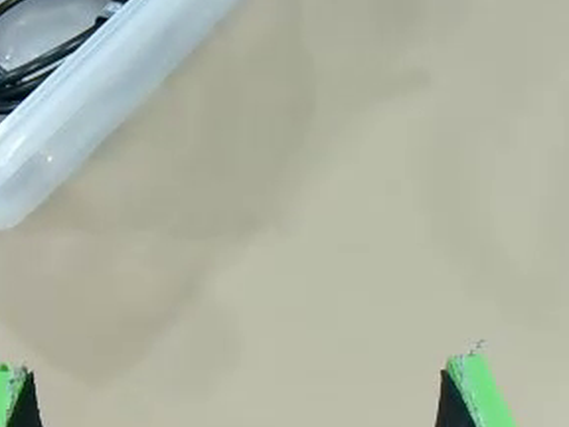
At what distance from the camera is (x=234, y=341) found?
391 mm

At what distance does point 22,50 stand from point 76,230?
125 millimetres

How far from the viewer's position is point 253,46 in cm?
44.5

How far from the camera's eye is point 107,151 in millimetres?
422

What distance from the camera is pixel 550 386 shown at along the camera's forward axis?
386mm

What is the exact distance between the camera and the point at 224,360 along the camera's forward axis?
0.387 metres

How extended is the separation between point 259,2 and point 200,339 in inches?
8.60

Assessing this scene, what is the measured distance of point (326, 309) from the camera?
397 mm

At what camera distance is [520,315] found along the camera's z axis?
397 millimetres

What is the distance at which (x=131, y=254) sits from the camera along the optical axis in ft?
1.325

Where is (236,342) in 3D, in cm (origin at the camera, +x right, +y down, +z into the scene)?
(-2.6, 7.1, 39.0)

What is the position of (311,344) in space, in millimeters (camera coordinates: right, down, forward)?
(15, 72, 391)

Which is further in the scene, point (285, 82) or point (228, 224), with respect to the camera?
point (285, 82)

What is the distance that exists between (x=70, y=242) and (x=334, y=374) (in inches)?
6.67

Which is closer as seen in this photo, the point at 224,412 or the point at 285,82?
the point at 224,412

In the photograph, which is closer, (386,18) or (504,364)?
(504,364)

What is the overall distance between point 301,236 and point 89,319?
12.9cm

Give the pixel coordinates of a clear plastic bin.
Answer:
[105,101]
